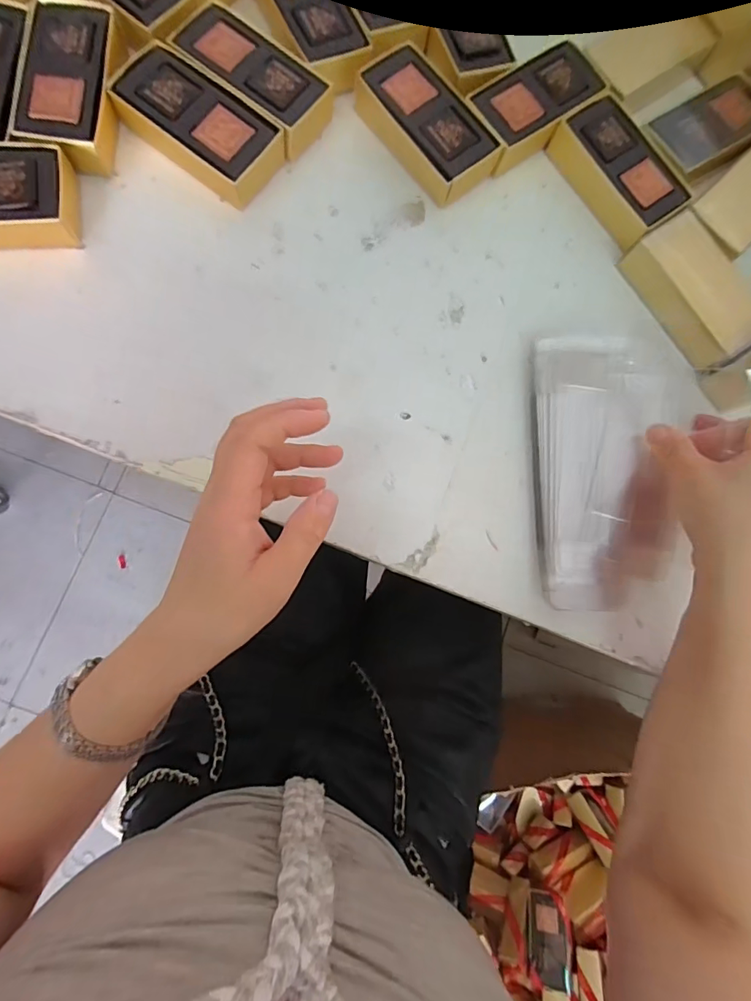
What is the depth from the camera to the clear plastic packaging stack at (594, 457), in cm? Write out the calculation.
Edge pixels: (599, 337), (599, 611)
Real size across the view ≈ 20.8 cm
Size in the image = 611 − 337 = 274 px
Focal length ≈ 480 px
Depth = focal length × real size ÷ size in the image = 480 × 20.8 ÷ 274 = 36.4 cm
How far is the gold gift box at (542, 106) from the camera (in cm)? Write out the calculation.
Edge pixels: (567, 40), (494, 175)
Real size across the view ≈ 12.8 cm
Size in the image = √((567 − 494)² + (175 − 40)²) = 153 px
Depth = focal length × real size ÷ size in the image = 480 × 12.8 ÷ 153 = 40.2 cm
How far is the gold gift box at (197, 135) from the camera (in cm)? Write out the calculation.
Edge pixels: (123, 68), (271, 179)
Real size across the view ≈ 14.0 cm
Size in the image = √((271 − 123)² + (179 − 68)²) = 185 px
Depth = focal length × real size ÷ size in the image = 480 × 14.0 ÷ 185 = 36.3 cm
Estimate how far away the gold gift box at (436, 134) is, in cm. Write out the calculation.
Edge pixels: (373, 60), (479, 184)
Real size across the view ≈ 13.0 cm
Size in the image = √((479 − 373)² + (184 − 60)²) = 163 px
Depth = focal length × real size ÷ size in the image = 480 × 13.0 ÷ 163 = 38.3 cm
